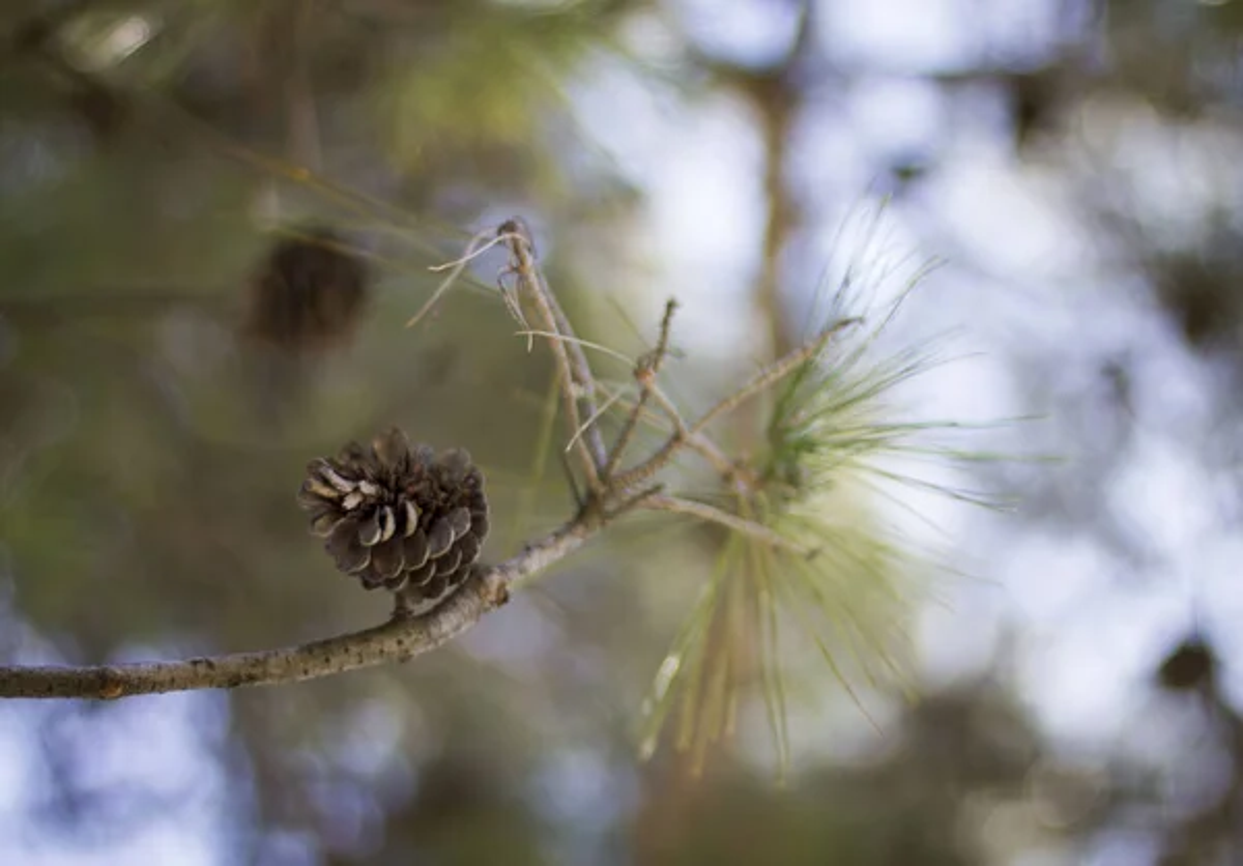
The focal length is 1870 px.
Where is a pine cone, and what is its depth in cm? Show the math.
Location: (398, 514)
Opposite edges: (307, 475), (479, 550)
Apparent size = √((479 − 307)² + (550 − 475)²) = 188 px
Real size ≈ 5.4 cm
Depth = focal length × real size / apparent size = 1870 × 5.4 / 188 = 53.7 cm
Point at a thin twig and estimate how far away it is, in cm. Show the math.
Location: (560, 353)
Opposite edges: (514, 220), (599, 489)
Apparent size = √((599 − 514)² + (489 − 220)²) = 282 px
Real size ≈ 8.8 cm
Depth = focal length × real size / apparent size = 1870 × 8.8 / 282 = 58.4 cm
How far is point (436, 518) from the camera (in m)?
0.543
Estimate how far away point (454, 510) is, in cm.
54.3
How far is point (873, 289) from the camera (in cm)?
62.8
